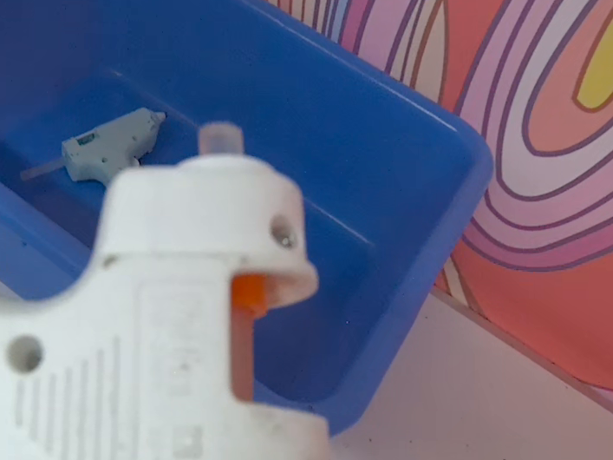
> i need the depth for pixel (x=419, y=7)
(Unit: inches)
19.3 inches
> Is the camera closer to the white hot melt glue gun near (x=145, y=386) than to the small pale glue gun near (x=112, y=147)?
yes
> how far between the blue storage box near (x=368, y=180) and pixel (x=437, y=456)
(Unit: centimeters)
22.6 centimeters
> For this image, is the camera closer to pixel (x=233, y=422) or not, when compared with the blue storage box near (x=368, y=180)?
yes
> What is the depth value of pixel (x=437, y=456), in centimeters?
43.9 centimeters
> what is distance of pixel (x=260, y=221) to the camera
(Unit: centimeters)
9.2 centimeters
